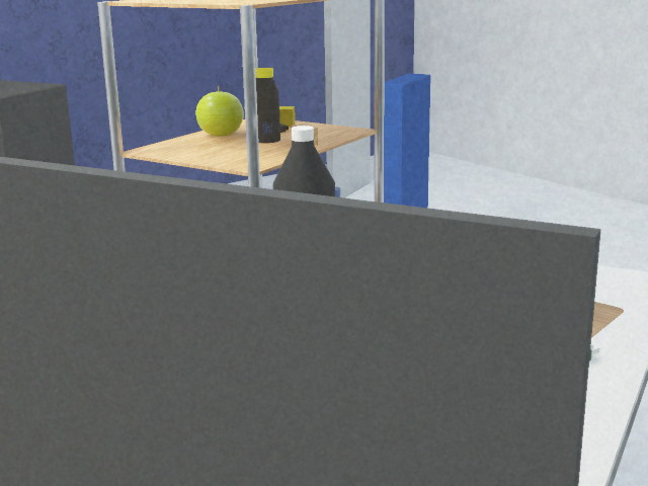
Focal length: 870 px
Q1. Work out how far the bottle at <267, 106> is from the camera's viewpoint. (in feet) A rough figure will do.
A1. Roughly 5 feet.

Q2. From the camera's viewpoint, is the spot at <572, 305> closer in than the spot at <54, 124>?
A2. yes

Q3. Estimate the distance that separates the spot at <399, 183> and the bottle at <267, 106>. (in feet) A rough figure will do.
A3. Just about 5 feet.

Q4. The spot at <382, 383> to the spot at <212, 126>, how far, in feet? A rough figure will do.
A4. They're about 3 feet apart.

